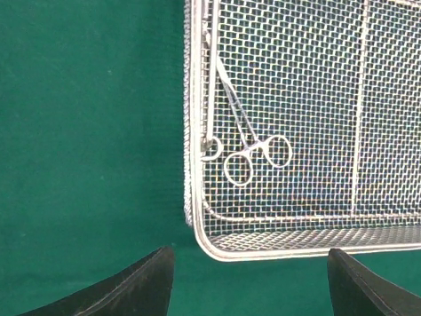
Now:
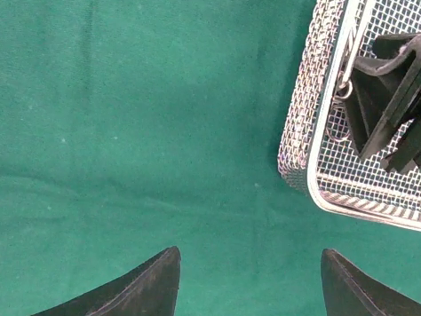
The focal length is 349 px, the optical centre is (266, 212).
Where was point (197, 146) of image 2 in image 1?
[105, 223]
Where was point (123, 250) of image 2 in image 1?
out of view
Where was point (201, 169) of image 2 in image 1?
[114, 242]
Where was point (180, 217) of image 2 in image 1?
hidden
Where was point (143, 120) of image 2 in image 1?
[46, 212]
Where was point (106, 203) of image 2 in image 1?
[28, 296]
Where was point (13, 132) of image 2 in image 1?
out of view
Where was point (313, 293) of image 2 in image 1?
out of view
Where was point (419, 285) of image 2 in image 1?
hidden
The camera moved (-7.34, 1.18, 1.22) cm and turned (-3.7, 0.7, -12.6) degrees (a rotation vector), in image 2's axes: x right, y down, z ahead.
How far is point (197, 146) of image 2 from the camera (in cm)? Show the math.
Match in image 1: (105, 223)
Lens distortion: small
Corrected for the turn = (105, 223) rotated by (3.7, -0.7, 12.6) degrees = (103, 164)
Parallax in x = 103 - 197 = -94 px
Pixels from centre = 103 - 266 = -163 px
Depth = (focal length * move right - pixels from centre * move ahead) / parallax = (349 * (-7.34) - (-163) * 1.22) / (-94) = (-2561.66 - (-198.86)) / (-94) = -2362.8 / (-94) = 25.1 cm
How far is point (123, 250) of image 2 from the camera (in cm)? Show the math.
Match in image 1: out of view, so can't triangulate
Depth ~ 25.1 cm
